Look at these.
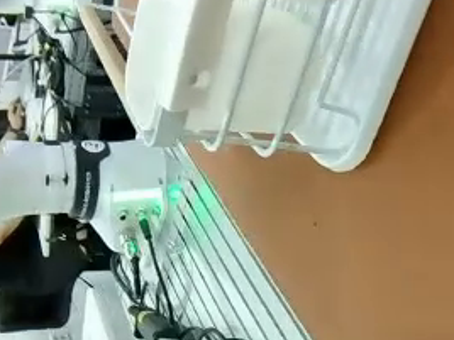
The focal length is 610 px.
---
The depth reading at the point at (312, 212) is 46.2 centimeters.
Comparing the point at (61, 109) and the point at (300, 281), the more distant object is the point at (61, 109).
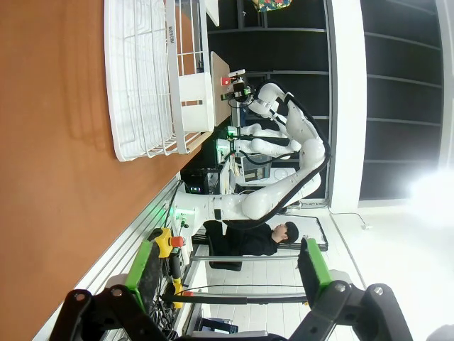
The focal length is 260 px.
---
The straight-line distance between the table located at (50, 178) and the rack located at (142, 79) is 36.8 centimeters.
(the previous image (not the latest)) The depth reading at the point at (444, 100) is 34.0 centimeters.
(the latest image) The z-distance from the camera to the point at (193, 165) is 220.0 centimeters.
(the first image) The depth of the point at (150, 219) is 99.5 centimeters.
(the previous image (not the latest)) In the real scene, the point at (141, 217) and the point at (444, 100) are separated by 70.9 centimeters, point to point.
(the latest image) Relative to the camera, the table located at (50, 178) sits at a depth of 28.2 centimeters.
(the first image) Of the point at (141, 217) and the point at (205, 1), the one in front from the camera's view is the point at (205, 1).
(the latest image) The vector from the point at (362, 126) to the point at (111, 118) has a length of 472.0 centimeters.
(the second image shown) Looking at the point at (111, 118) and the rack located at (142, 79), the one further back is the rack located at (142, 79).
